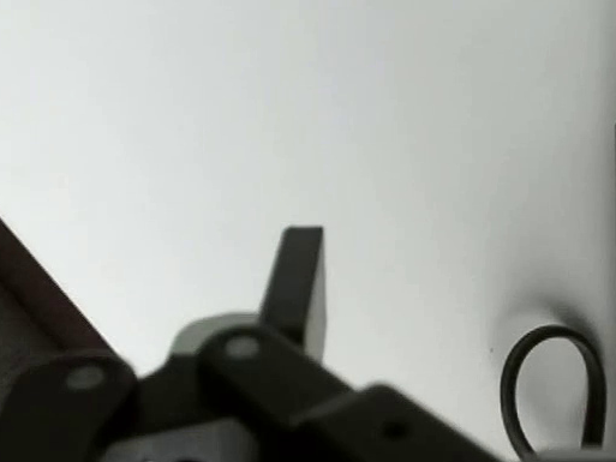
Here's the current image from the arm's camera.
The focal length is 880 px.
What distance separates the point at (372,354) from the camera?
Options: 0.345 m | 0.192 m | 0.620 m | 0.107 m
0.345 m
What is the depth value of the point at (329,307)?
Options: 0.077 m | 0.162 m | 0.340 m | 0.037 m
0.340 m
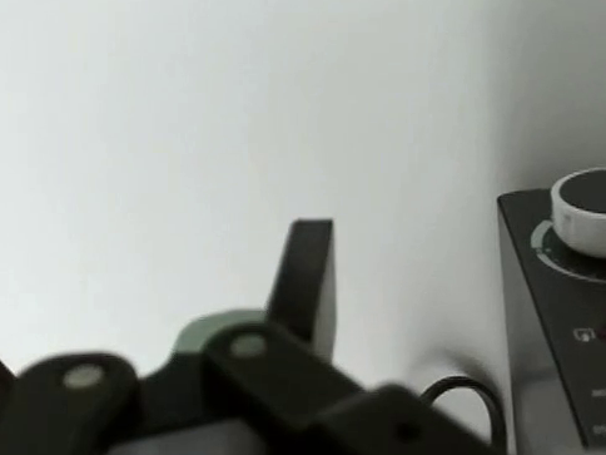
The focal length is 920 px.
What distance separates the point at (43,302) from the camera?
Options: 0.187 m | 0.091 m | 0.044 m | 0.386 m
0.386 m
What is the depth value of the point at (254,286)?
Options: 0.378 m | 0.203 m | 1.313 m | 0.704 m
0.378 m
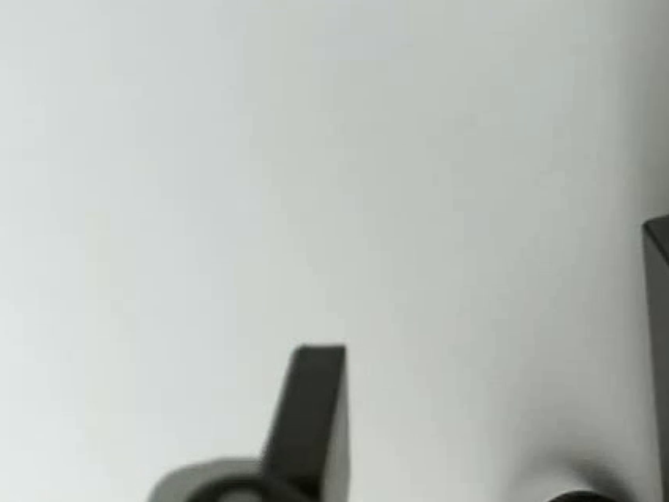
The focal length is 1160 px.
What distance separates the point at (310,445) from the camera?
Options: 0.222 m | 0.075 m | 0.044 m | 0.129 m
0.129 m
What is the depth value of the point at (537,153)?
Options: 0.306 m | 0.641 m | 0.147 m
0.306 m
